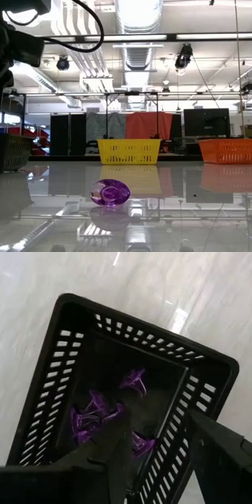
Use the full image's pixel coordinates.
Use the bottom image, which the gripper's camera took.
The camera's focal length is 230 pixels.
**right of the claw: the black tray at (49, 392)?**
No.

**How far forward along the gripper's axis does the black tray at (49, 392) sit relative to the gripper's fingertips? [cm] A rough figure will do. Say it as you would aloud.**
Four centimetres.

